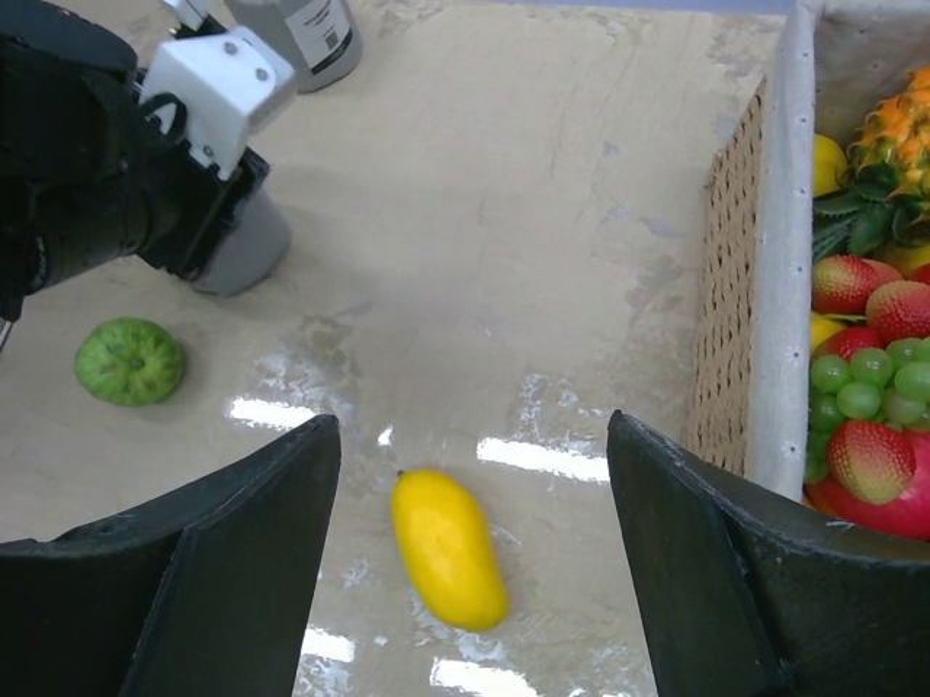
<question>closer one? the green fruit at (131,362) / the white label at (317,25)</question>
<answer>the green fruit</answer>
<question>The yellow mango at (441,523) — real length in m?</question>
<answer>0.114 meters</answer>
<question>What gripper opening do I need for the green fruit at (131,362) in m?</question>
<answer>0.074 meters</answer>
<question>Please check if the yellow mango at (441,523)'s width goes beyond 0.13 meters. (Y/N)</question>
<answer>N</answer>
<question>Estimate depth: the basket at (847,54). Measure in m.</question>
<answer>0.366 meters</answer>
